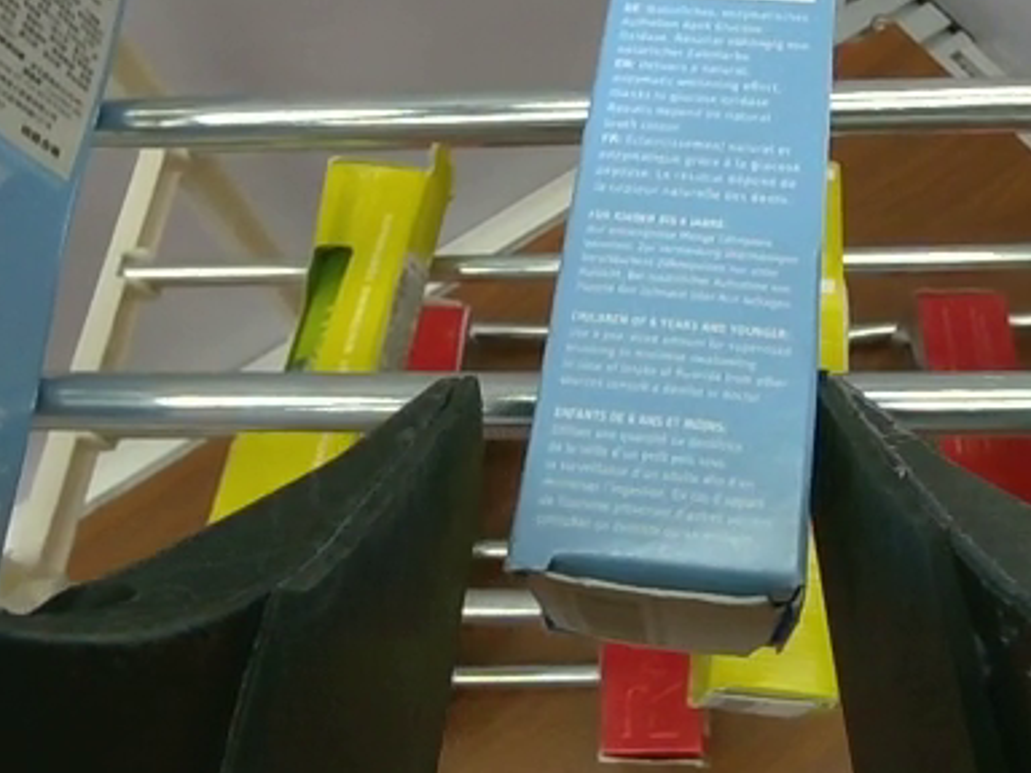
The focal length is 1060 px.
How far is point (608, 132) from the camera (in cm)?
14.3
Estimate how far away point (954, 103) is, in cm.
18.6
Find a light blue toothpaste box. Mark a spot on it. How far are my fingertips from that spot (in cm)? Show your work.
Where the fingertips would meet: at (639, 401), depth ≈ 14.9 cm
Light blue toothpaste box: at (661, 513), depth ≈ 11.9 cm
Forward = object depth - fingertip depth = 11.9 - 14.9 = -3.0 cm
Right of the fingertips ≈ 0.3 cm
Down from the fingertips ≈ 0.9 cm
Total distance = √(forward² + right² + down²) = √((-3.0)² + 0.3² + 0.9²) = 3.1 cm
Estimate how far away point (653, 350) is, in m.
0.128
